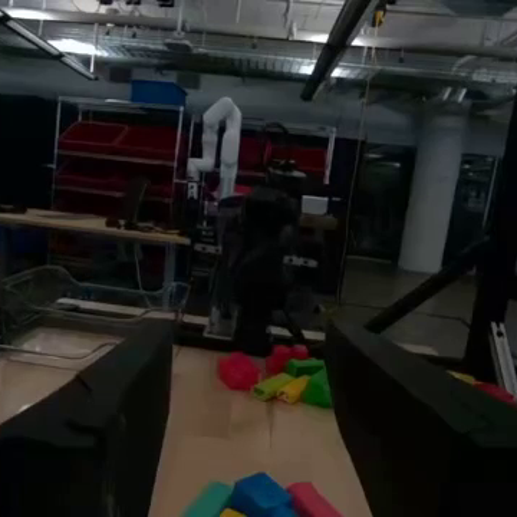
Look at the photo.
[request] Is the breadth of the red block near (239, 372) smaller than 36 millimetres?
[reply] No
